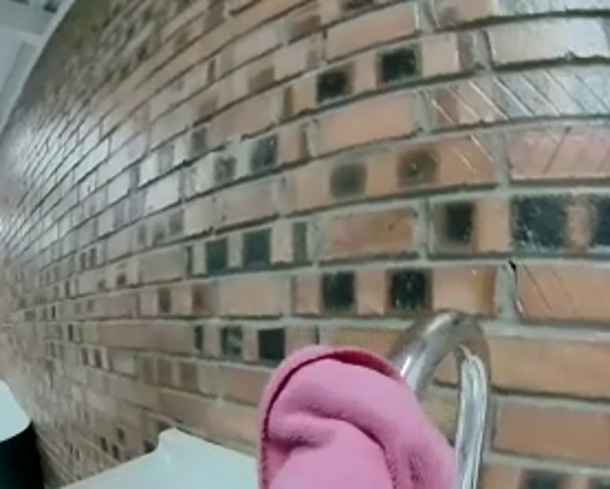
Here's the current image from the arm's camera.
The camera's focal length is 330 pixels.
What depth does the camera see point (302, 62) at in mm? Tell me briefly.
434 mm, roughly.
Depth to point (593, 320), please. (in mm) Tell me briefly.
Roughly 214 mm from the viewpoint.
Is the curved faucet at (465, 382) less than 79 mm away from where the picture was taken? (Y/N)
N.
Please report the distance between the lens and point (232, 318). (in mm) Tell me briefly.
449 mm.
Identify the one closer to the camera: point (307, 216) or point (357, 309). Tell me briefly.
Point (357, 309) is nearer the lens.
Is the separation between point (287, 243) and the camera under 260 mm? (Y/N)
N.
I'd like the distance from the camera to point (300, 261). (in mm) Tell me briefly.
Estimated at 392 mm.
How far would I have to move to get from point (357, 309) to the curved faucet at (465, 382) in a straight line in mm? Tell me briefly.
Around 159 mm.
